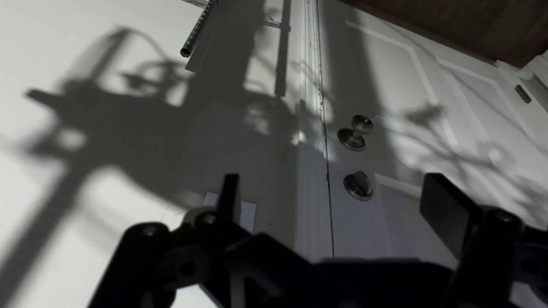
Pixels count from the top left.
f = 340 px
Prompt: Depth of the spot at pixel [346, 7] from the viewer?
Response: 1.395 m.

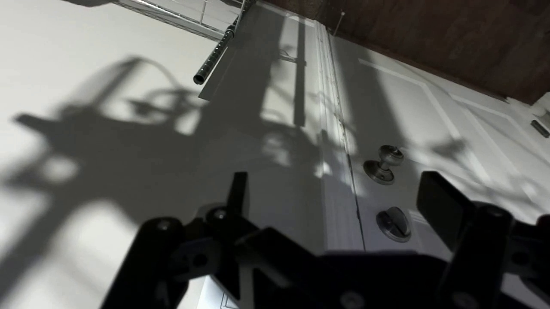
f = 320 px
Prompt: Depth of the spot at pixel [25, 127] from the viewer?
Response: 0.439 m.

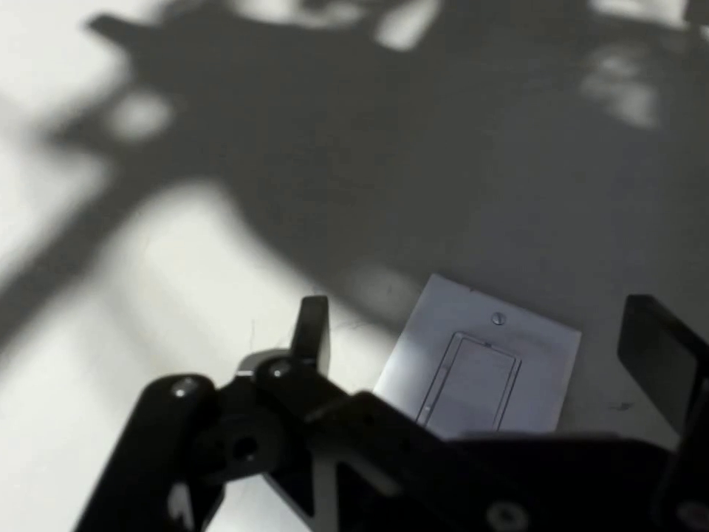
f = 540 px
Prompt: Depth of the spot at pixel [177, 502] from the viewer?
Response: 0.082 m.

